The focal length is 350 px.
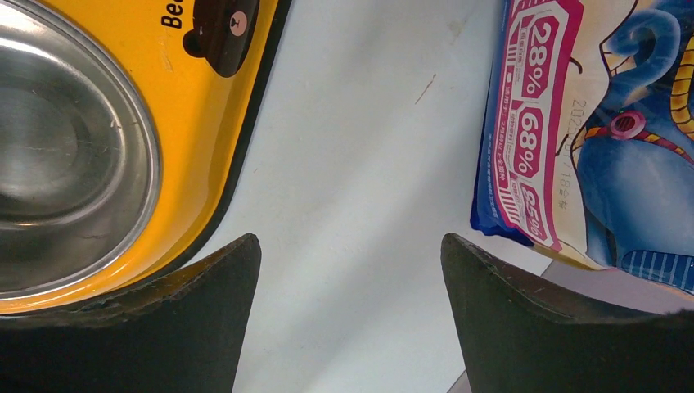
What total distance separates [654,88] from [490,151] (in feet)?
0.356

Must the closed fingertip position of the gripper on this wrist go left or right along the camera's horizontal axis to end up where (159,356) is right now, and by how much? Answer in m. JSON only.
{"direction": "left", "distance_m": 0.039}

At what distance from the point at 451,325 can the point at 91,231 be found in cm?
31.3

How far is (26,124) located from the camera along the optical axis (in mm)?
180

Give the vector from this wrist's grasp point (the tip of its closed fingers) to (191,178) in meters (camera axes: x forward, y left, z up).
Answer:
(0.040, 0.084, 0.028)

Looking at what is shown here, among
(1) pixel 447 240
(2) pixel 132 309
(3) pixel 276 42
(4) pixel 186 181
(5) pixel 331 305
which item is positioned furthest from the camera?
(5) pixel 331 305

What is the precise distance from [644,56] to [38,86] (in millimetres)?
285

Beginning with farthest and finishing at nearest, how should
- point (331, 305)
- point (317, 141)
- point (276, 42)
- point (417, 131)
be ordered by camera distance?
point (331, 305), point (417, 131), point (317, 141), point (276, 42)

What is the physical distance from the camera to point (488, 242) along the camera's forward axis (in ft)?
1.089

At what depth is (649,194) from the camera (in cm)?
15.3

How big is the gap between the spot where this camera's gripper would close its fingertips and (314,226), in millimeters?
115

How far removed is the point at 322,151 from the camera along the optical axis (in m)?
0.244

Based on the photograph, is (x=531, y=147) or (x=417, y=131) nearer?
(x=531, y=147)

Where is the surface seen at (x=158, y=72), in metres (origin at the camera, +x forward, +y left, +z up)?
(0.158, 0.087, 0.056)

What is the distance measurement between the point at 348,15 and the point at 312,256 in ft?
0.556

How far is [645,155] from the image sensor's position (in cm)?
15.3

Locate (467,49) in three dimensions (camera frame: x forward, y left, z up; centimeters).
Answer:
(25.6, -8.6, 10.8)

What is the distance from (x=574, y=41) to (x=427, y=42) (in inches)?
3.84

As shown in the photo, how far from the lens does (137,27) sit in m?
0.150

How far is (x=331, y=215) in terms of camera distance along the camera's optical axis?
263mm

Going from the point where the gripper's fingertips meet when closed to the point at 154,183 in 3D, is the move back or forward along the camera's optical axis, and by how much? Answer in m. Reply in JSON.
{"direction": "forward", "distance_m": 0.025}

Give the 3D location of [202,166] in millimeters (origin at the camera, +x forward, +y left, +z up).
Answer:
(195, 82, 17)

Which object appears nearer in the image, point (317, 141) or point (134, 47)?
point (134, 47)

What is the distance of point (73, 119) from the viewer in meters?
0.185

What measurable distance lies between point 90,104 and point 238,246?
131mm

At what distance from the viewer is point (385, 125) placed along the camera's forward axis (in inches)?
9.99

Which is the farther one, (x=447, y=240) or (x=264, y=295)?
(x=264, y=295)
